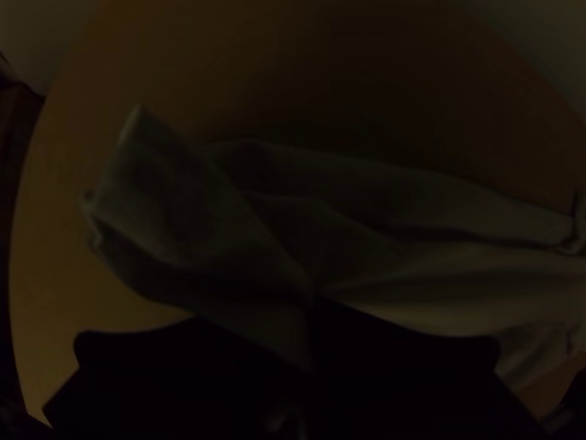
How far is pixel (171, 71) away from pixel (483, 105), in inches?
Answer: 8.9 inches.
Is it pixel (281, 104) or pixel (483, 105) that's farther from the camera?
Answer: Pixel (483, 105).
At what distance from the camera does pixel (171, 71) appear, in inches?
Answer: 5.0 inches.
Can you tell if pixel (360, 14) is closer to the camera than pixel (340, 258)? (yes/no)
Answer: No.
